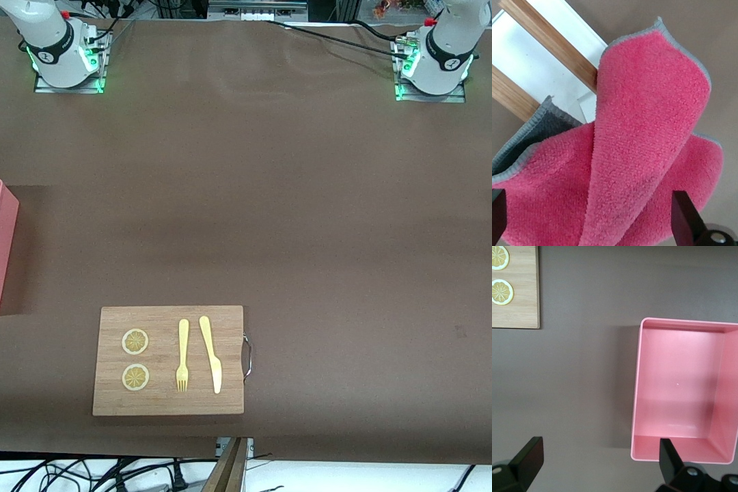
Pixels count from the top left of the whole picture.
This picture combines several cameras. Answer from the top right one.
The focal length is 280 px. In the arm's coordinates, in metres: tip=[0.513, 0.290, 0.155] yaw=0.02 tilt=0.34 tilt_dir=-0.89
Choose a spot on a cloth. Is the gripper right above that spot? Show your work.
Cloth: at (627, 159)
Where the gripper would land: (589, 192)
Gap right in the picture ≈ 0.025 m
Gap up in the picture ≈ 0.015 m
Picture right, in the arm's axes = (cos(yaw), sin(yaw)) = (cos(0.02), sin(0.02)) = (1.000, 0.020)
Picture up, in the arm's axes = (-sin(yaw), cos(yaw)) = (-0.020, 1.000)
Move = gap right × picture right + gap up × picture up = 0.025 × (1.000, 0.020) + 0.015 × (-0.020, 1.000) = (0.025, 0.015) m
New position = tip + move = (0.513, 0.290) + (0.025, 0.015) = (0.538, 0.305) m
Distance to move = √(0.025² + 0.015²) = 0.029 m
Lined up (within 0.02 m)? 0.029 ≥ 0.02, so no
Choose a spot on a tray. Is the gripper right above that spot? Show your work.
Tray: at (529, 57)
Where the gripper would land: (589, 192)
Gap right in the picture ≈ -0.035 m
Gap up in the picture ≈ 0.048 m
Picture right, in the arm's axes = (cos(yaw), sin(yaw)) = (cos(0.02), sin(0.02)) = (1.000, 0.020)
Picture up, in the arm's axes = (-sin(yaw), cos(yaw)) = (-0.020, 1.000)
Move = gap right × picture right + gap up × picture up = -0.035 × (1.000, 0.020) + 0.048 × (-0.020, 1.000) = (-0.036, 0.047) m
New position = tip + move = (0.513, 0.290) + (-0.036, 0.047) = (0.477, 0.337) m
Distance to move = √((-0.036)² + 0.047²) = 0.059 m
Lined up (within 0.02 m)? 0.059 ≥ 0.02, so no
